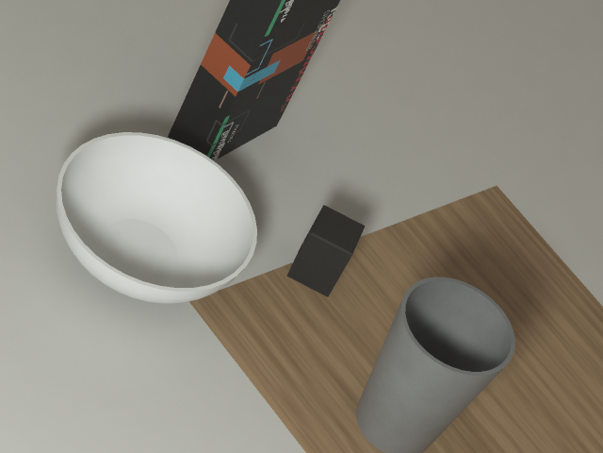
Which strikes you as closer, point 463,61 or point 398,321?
point 398,321

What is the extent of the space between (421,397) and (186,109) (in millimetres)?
299

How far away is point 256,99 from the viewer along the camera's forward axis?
151.5 centimetres

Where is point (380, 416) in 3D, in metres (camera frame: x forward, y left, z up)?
(1.393, -0.052, -0.127)

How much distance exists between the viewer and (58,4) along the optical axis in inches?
62.75

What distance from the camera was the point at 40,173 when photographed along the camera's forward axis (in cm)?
146.9

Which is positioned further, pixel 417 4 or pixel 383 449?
pixel 417 4

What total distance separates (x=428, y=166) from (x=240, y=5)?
0.835 ft

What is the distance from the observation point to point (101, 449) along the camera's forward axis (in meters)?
1.328

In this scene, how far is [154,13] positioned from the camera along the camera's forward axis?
5.337ft

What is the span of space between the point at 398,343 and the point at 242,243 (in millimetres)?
154

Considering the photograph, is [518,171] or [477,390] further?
[518,171]

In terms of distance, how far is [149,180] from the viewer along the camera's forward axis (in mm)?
1477

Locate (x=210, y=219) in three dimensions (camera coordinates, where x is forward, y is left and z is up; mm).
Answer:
(1472, 64, 5)

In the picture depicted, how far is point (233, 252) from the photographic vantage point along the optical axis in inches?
57.02

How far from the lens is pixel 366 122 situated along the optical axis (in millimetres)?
1633

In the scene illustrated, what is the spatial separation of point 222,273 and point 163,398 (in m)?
0.109
